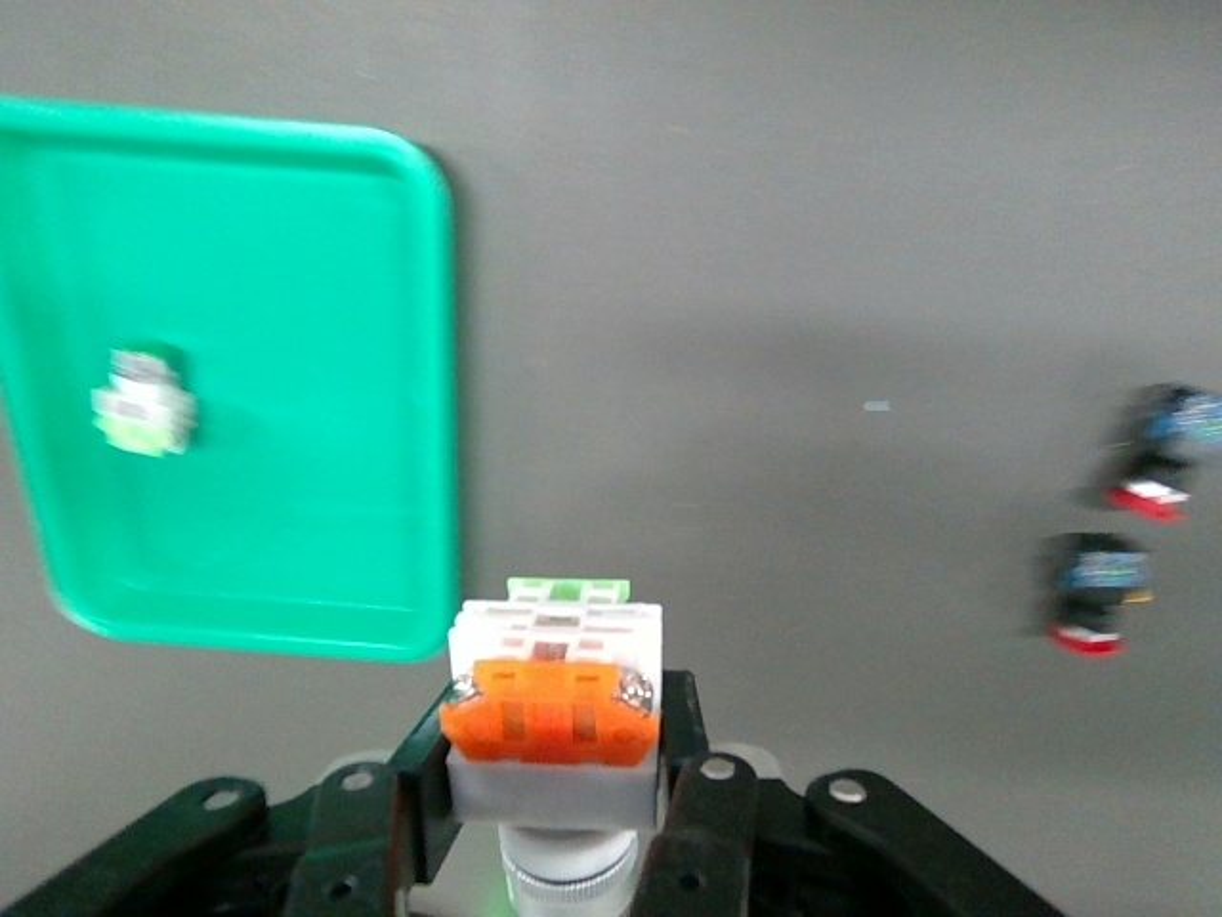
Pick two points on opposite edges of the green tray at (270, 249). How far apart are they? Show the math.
Actual size ≈ 33.0 cm
Edge pixels: (229, 117), (229, 646)
Size in pixels = 646 - 117 = 529 px
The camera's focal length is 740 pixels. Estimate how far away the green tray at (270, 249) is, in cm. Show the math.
Depth = focal length · actual size / size in pixels = 740 · 33.0 / 529 = 46.2 cm
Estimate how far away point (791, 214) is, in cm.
40.9
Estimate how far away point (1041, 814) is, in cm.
57.4
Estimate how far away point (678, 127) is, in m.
0.394
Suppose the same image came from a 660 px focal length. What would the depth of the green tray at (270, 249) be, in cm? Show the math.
Depth = focal length · actual size / size in pixels = 660 · 33.0 / 529 = 41.2 cm
